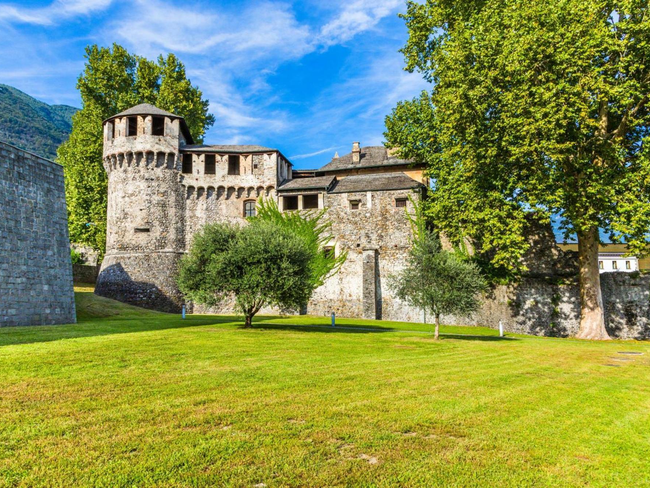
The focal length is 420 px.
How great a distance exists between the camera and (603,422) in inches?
274

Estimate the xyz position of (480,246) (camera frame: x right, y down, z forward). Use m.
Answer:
(11.21, 0.21, 30.17)

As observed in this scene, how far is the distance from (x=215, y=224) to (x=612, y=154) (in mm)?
21019

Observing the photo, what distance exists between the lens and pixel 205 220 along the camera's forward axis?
121 feet

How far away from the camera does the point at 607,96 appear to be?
66.3ft

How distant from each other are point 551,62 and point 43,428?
25038mm

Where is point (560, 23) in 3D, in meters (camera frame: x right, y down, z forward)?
(11.93, -11.13, 21.03)

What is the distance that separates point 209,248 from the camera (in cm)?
2193

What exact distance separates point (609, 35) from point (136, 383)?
996 inches

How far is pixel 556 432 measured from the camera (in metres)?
6.36

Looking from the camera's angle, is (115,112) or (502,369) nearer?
(502,369)

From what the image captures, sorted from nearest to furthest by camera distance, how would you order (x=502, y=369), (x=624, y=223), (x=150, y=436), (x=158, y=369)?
(x=150, y=436) → (x=158, y=369) → (x=502, y=369) → (x=624, y=223)

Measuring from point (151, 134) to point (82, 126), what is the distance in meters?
8.78

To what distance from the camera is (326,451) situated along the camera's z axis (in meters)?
5.31

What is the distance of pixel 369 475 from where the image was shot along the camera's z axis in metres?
4.73

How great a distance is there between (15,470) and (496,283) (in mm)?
28790

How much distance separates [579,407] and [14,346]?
562 inches

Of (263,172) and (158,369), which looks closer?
(158,369)

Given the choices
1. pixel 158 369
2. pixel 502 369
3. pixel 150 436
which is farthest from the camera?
pixel 502 369

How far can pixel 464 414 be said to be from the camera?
707 cm

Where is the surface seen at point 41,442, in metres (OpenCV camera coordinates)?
(-3.57, 2.50, 5.38)

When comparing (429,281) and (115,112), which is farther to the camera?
(115,112)

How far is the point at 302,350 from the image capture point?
552 inches
